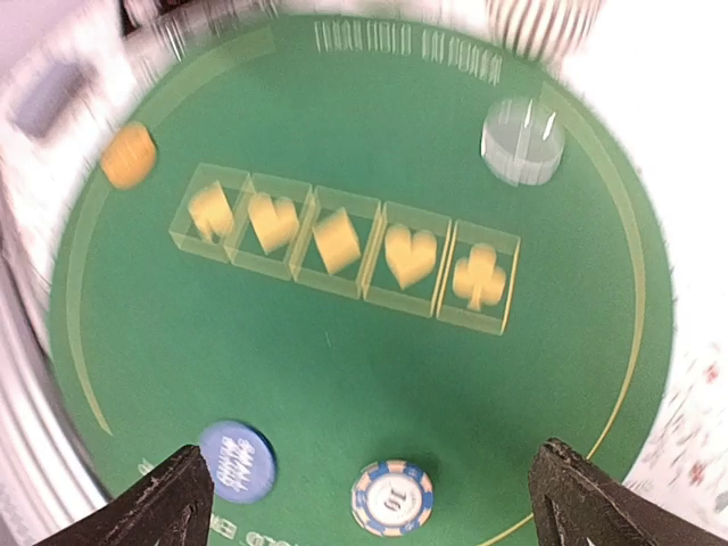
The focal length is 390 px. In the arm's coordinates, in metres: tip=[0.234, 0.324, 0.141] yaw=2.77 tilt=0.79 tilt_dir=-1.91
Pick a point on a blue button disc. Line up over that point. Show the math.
Blue button disc: at (239, 455)
Spot straight below the gripper: (378, 437)
Gap right in the image ≈ -0.082 m
Gap up in the image ≈ -0.013 m
Image right, in the arm's axes = (cos(yaw), sin(yaw)) = (cos(2.77), sin(2.77)) = (-0.932, 0.363)
Image up, in the arm's axes = (-sin(yaw), cos(yaw)) = (-0.363, -0.932)
Move = gap right × image right + gap up × image up = -0.082 × (-0.932, 0.363) + (-0.013) × (-0.363, -0.932) = (0.081, -0.018) m
Goal = tip + move = (0.234, 0.324) + (0.081, -0.018) = (0.315, 0.306) m
Distance to move = √(0.081² + (-0.018)²) = 0.083 m
Already lined up (within 0.02 m)? 0.083 ≥ 0.02, so no
